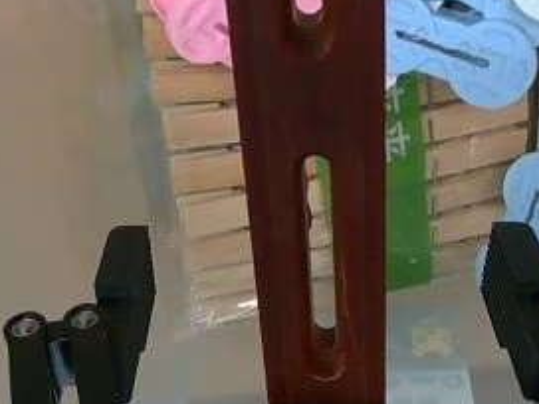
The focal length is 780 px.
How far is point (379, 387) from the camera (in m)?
0.129
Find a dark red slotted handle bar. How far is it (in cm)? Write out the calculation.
Position in the image: (306, 84)
Opposite edges: (232, 53), (383, 51)
Size in pixels = √((383 − 232)² + (53 − 51)²) = 151 px
Real size ≈ 2.0 cm
Distance = focal length × real size ÷ size in pixels = 780 × 2.0 ÷ 151 = 10.3 cm
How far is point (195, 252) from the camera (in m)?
0.261
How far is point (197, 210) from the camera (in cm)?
25.4
